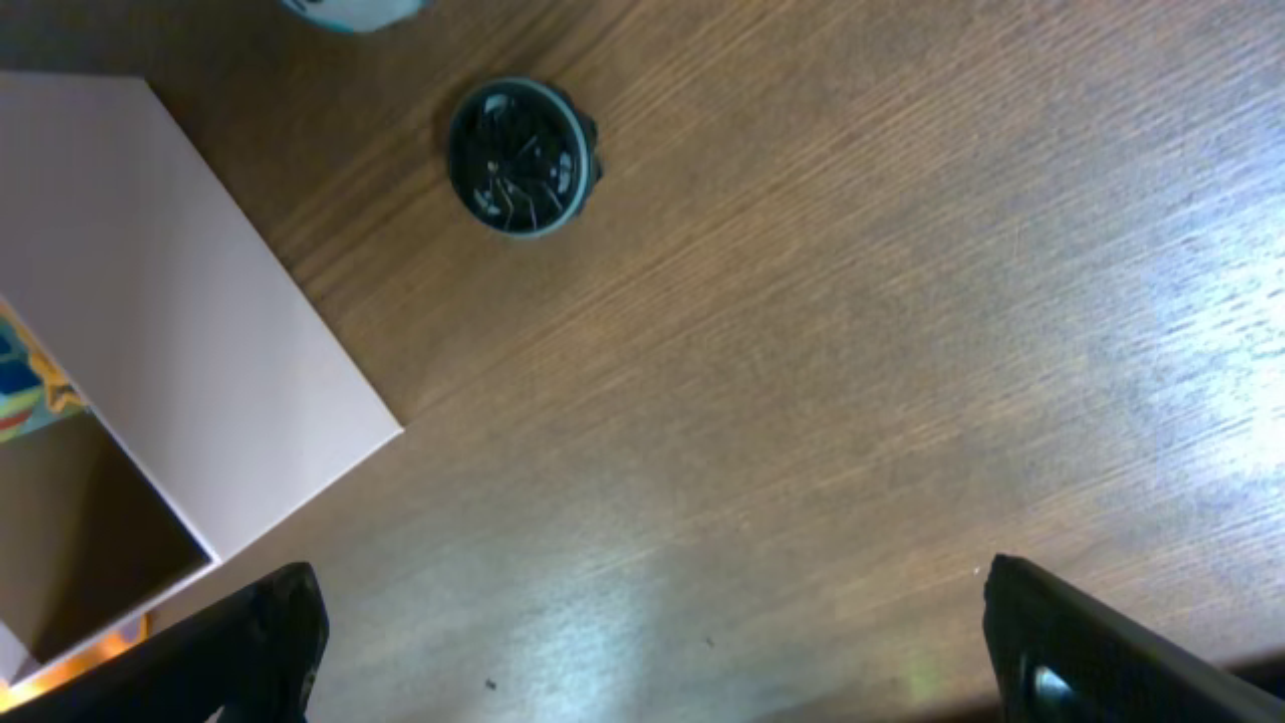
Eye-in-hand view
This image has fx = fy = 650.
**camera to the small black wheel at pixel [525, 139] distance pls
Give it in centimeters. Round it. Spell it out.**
twenty-two centimetres

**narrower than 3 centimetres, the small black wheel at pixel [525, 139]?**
no

